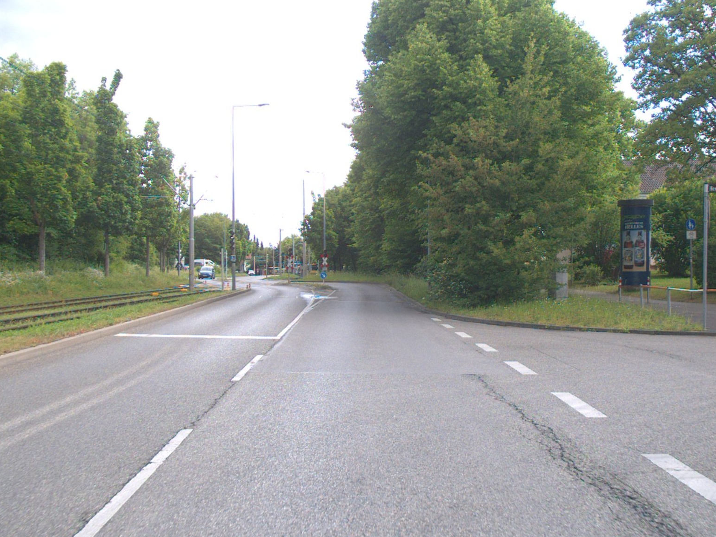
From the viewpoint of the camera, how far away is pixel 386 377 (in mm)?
10536

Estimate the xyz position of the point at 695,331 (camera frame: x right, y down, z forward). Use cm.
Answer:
(820, 146, 1802)

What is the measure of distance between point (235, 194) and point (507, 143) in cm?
2151

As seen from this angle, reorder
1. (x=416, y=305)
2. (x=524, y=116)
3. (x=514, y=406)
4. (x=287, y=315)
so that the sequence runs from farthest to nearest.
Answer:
(x=416, y=305) → (x=524, y=116) → (x=287, y=315) → (x=514, y=406)

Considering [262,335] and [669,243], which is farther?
[669,243]

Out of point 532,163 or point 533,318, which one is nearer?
point 533,318

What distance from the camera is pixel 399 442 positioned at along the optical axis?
21.9ft

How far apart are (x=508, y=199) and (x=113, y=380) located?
18658mm

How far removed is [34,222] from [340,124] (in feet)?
82.5

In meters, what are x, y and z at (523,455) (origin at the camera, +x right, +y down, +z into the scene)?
(1.38, 1.48, 6.22)

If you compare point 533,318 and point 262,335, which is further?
point 533,318

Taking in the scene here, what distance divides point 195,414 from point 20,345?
6.16 m

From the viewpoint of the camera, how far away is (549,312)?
2182 centimetres

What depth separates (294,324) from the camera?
789 inches

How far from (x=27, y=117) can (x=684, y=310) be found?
31981 mm

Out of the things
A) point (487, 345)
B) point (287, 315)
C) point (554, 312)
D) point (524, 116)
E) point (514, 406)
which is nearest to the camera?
point (514, 406)

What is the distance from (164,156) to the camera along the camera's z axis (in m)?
58.7

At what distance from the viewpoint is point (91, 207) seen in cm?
4719

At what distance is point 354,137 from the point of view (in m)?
31.6

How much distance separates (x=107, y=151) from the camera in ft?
159

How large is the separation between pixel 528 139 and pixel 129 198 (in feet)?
103

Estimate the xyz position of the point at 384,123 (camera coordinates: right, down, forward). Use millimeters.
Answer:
(1122, -5903, 31939)

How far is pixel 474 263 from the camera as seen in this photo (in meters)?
25.4
